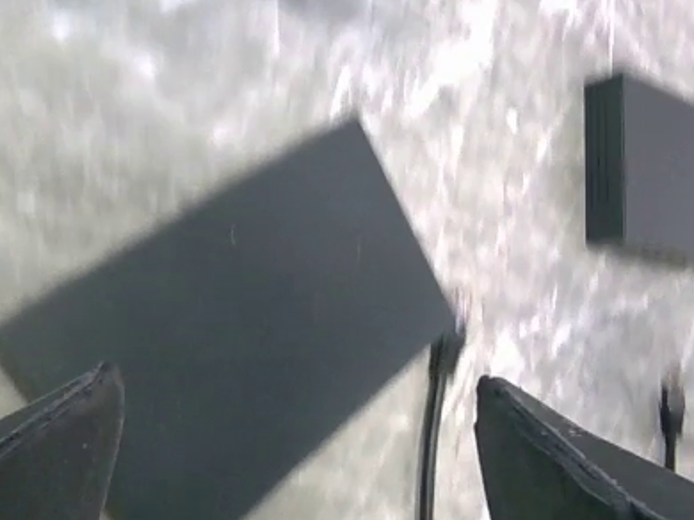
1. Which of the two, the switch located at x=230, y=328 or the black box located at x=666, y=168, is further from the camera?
black box
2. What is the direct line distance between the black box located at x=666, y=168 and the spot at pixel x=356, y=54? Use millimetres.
213
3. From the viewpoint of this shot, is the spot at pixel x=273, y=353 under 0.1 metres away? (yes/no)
no
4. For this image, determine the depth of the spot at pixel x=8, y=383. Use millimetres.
215
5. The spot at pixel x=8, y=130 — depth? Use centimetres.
22.6
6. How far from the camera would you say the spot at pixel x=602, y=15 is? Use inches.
17.4
